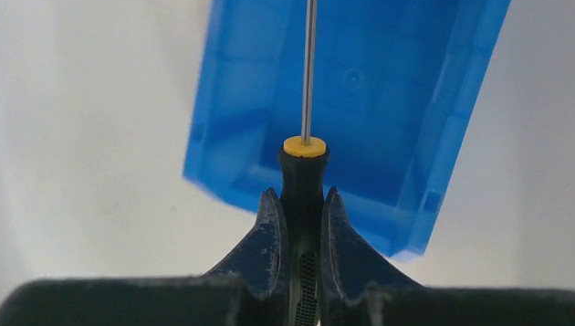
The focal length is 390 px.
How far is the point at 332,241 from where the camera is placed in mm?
95

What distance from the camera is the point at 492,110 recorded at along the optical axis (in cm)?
29.0

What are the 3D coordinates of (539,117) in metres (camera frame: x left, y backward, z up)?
(-0.189, -0.282, 0.034)

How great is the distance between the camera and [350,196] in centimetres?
32.8

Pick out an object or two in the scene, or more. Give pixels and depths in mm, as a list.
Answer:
- screwdriver (304, 175): 125 mm

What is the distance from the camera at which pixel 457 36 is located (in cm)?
26.8

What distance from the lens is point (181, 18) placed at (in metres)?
0.339

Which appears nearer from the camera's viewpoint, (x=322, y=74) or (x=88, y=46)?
(x=322, y=74)

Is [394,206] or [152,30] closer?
[394,206]

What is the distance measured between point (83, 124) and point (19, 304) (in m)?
0.399

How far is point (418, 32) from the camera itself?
0.939 feet

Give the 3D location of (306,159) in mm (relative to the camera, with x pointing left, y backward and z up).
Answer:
(-6, -124, 1)

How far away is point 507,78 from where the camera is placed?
0.922ft

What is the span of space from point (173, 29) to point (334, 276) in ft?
1.049

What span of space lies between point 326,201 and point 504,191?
234 millimetres

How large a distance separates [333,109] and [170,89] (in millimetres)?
150

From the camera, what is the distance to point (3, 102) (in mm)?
412

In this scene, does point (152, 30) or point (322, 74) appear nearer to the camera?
point (322, 74)
